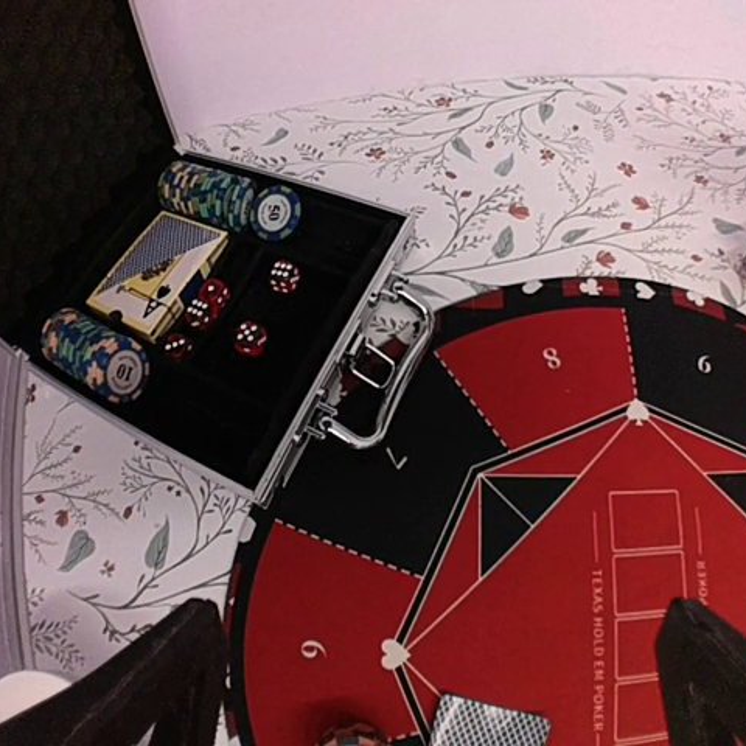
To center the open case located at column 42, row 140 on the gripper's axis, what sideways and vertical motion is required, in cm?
left by 24.1 cm; up by 10.8 cm
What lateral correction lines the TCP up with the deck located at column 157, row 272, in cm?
left by 18.8 cm
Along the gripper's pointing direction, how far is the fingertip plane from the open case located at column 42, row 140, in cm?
roughly 21.0 cm
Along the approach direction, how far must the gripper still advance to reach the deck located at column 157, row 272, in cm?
roughly 24.7 cm
